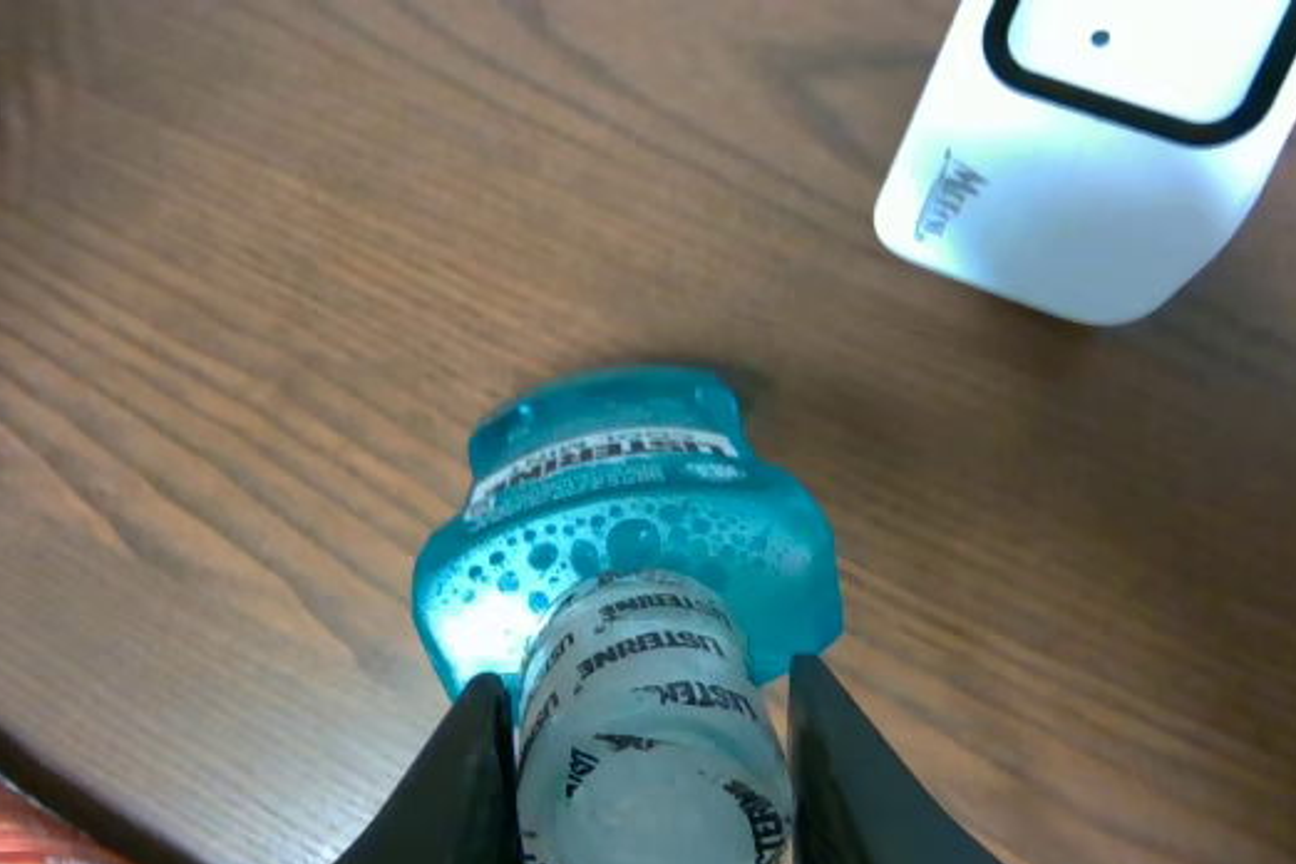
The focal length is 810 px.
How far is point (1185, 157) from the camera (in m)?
0.20
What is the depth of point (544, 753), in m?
0.07
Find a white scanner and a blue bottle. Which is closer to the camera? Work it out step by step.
White scanner: pixel (1108, 125), depth ≈ 20.3 cm
Blue bottle: pixel (624, 537), depth ≈ 11.6 cm
Comparison: 11.6 < 20.3
Closer: blue bottle
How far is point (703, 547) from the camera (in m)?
0.12
